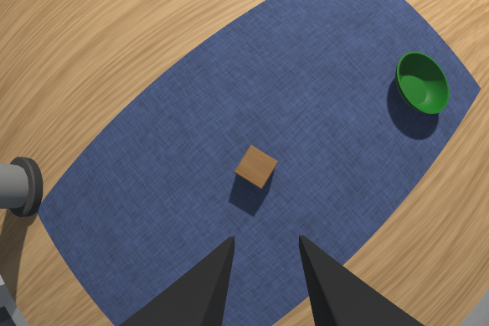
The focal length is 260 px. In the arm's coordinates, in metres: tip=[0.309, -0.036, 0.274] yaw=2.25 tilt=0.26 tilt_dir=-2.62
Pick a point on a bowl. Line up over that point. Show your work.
Bowl: at (422, 83)
Where the gripper would land: (259, 209)
Offset right in the picture ≈ 0.233 m
Offset up in the picture ≈ 0.161 m
Picture right, in the arm's axes = (cos(yaw), sin(yaw)) = (cos(2.25), sin(2.25)) = (-0.628, 0.778)
Picture up, in the arm's axes = (-sin(yaw), cos(yaw)) = (-0.778, -0.628)
Move = offset right × picture right + offset up × picture up = 0.233 × (-0.628, 0.778) + 0.161 × (-0.778, -0.628) = (-0.272, 0.080) m
Target = tip + move = (0.309, -0.036) + (-0.272, 0.080) = (0.037, 0.044) m
Distance to move = √((-0.272)² + 0.080²) = 0.284 m
Lined up before moving (within 0.02 m)? 0.284 ≥ 0.02, so no
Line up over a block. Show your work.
Block: at (255, 167)
Where the gripper would land: (259, 209)
Offset right in the picture ≈ -0.004 m
Offset up in the picture ≈ 0.044 m
Picture right, in the arm's axes = (cos(yaw), sin(yaw)) = (cos(2.25), sin(2.25)) = (-0.628, 0.778)
Picture up, in the arm's axes = (-sin(yaw), cos(yaw)) = (-0.778, -0.628)
Move = offset right × picture right + offset up × picture up = -0.004 × (-0.628, 0.778) + 0.044 × (-0.778, -0.628) = (-0.032, -0.031) m
Target = tip + move = (0.309, -0.036) + (-0.032, -0.031) = (0.277, -0.067) m
Distance to move = √((-0.032)² + (-0.031)²) = 0.045 m
Lined up before moving (within 0.02 m)? 0.045 ≥ 0.02, so no
